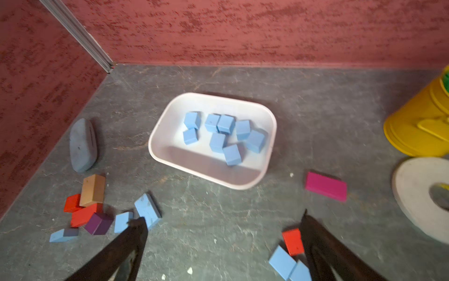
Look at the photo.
Prompt: Between the small blue block at pixel (283, 262) and the matte sky-blue square-faced block at pixel (192, 121), which sits farther from the robot's fingertips?
Response: matte sky-blue square-faced block

Prompt: In the image, to move the blue cube at pixel (256, 138) to the small blue block at pixel (283, 262), is the direction down or up?
Response: down

Prompt: For avoiding the blue cube at pixel (256, 138), which lateral direction is correct for the gripper?
Response: left

